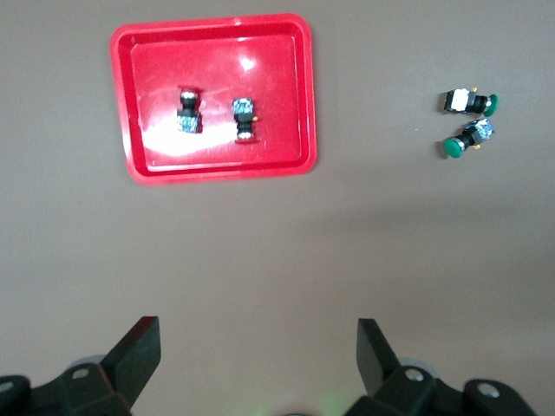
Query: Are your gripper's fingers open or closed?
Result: The gripper's fingers are spread open.
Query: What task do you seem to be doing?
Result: You seem to be sorting small push-button parts, with some placed in a tray.
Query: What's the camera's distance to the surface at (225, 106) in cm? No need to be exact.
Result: Estimated at 60 cm.
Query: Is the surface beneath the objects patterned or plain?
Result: Plain grey
